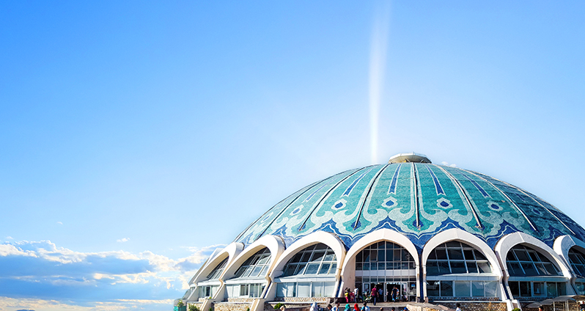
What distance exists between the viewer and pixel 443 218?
111 feet

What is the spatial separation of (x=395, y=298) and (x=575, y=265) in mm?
14089

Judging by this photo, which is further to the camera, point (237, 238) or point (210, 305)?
point (237, 238)

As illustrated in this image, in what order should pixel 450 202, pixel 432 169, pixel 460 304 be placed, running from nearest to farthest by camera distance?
pixel 460 304 → pixel 450 202 → pixel 432 169

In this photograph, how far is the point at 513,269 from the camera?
31.8 meters

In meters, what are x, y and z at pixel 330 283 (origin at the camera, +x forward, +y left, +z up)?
(31.50, -2.47, -8.38)

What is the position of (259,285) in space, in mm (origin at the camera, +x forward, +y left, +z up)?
(33906, 2299, -9172)

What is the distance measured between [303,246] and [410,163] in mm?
15393

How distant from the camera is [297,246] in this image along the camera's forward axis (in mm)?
34281

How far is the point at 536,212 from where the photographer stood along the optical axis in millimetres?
37344

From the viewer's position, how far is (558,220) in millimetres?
37594

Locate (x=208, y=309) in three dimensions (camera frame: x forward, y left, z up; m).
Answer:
(34.44, 6.01, -11.05)

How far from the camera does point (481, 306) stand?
29.6 m

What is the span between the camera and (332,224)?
35344 mm

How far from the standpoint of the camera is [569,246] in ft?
112

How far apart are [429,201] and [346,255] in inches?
320

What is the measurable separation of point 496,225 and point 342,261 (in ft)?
37.6

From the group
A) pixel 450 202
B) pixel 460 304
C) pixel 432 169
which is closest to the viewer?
pixel 460 304

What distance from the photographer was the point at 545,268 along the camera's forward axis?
32.6 meters

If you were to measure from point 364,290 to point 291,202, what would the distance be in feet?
41.0

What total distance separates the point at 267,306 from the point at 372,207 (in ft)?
34.7

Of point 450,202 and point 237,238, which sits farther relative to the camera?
point 237,238

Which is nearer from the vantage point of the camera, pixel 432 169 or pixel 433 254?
pixel 433 254
